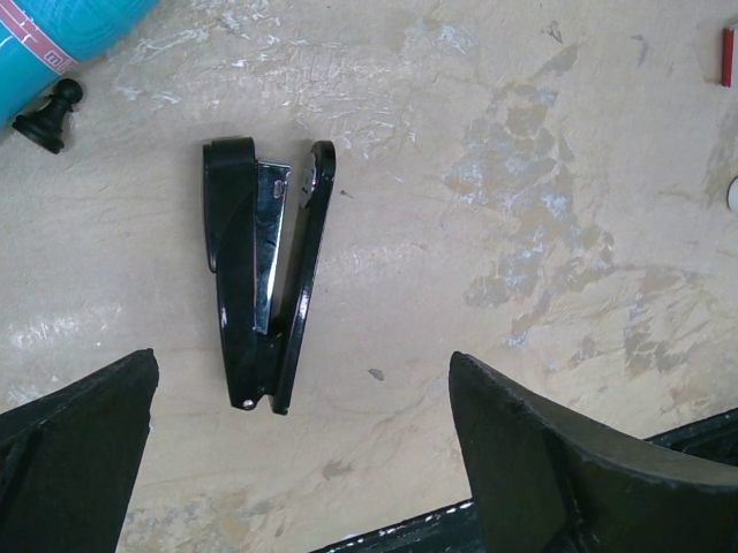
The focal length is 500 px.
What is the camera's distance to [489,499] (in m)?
0.12

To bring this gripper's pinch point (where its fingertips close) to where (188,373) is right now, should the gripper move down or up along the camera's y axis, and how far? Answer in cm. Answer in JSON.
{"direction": "down", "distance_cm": 3.2}

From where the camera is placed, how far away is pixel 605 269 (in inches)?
15.20

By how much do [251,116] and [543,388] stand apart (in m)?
0.30

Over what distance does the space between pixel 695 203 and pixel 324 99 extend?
0.31m

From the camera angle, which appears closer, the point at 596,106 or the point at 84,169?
the point at 84,169

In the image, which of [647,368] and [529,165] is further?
[647,368]

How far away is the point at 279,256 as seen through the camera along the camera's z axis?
268mm

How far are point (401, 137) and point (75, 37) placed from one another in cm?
16.9

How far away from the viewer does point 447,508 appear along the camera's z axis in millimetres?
407

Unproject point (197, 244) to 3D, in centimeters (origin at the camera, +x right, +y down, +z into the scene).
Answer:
(-9.3, -1.7, 26.1)

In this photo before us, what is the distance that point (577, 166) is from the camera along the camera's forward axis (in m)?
0.34

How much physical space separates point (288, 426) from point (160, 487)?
8.8cm

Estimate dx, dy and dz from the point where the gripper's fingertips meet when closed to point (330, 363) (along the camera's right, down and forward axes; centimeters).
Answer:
(-0.6, 3.0, 17.2)

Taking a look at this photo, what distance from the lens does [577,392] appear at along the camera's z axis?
0.42 m

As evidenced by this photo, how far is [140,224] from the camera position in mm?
246

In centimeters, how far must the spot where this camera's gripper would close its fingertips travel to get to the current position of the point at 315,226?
11.3

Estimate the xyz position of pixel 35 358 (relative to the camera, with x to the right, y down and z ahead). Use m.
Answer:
(-0.176, 0.043, 0.246)

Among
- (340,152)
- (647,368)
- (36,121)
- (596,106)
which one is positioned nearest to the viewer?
(36,121)

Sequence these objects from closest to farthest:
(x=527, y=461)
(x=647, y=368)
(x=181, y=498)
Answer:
(x=527, y=461) < (x=181, y=498) < (x=647, y=368)

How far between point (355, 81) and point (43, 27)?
0.482 feet

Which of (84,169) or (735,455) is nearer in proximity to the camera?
(84,169)

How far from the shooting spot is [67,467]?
0.298 ft

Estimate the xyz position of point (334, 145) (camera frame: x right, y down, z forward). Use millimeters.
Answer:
(-20, -72, 273)

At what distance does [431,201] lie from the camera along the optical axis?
1.012 feet

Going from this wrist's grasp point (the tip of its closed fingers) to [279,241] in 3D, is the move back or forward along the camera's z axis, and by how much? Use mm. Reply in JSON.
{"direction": "forward", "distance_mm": 124}

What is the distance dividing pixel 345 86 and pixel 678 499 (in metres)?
0.25
